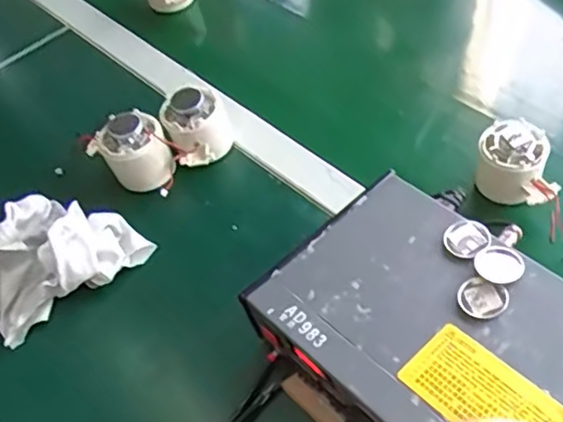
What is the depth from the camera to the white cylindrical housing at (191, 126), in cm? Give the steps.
Edges: (180, 86), (214, 162)
Real size across the view ≈ 7.6 cm
Apparent size = sqrt((214 - 180)^2 + (162 - 86)^2) = 83 px
Focal length ≈ 600 px
Depth = focal length * real size / apparent size = 600 * 7.6 / 83 = 54.9 cm
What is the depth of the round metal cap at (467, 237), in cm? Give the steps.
Edges: (442, 239), (491, 239)
Real size across the view ≈ 3.4 cm
Apparent size = 491 - 442 = 49 px
Depth = focal length * real size / apparent size = 600 * 3.4 / 49 = 41.6 cm
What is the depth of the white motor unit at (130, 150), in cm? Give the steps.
Edges: (104, 123), (171, 182)
Real size across the view ≈ 8.2 cm
Apparent size = sqrt((171 - 104)^2 + (182 - 123)^2) = 89 px
Depth = focal length * real size / apparent size = 600 * 8.2 / 89 = 55.3 cm
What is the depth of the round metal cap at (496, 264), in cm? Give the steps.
Edges: (473, 264), (525, 264)
Real size across the view ≈ 3.5 cm
Apparent size = 525 - 473 = 52 px
Depth = focal length * real size / apparent size = 600 * 3.5 / 52 = 40.4 cm
